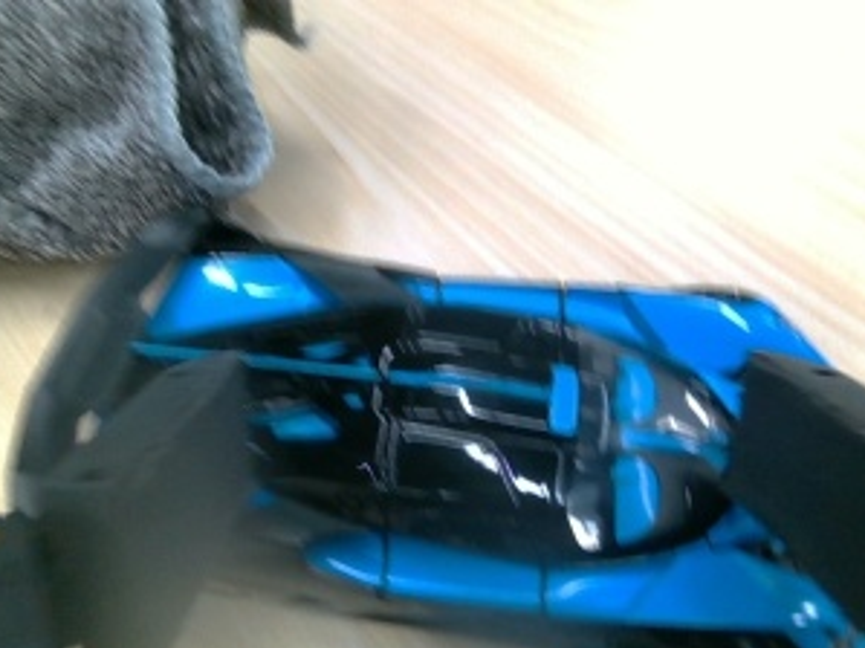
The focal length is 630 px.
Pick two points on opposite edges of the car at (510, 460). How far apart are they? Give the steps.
Physical size: about 6.1 cm
Opposite edges: (478, 609), (550, 284)
Apparent size = sqrt((550 - 478)^2 + (609 - 284)^2) = 333 px
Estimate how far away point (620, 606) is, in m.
0.09
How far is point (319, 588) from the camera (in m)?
0.10
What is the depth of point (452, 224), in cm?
16.7
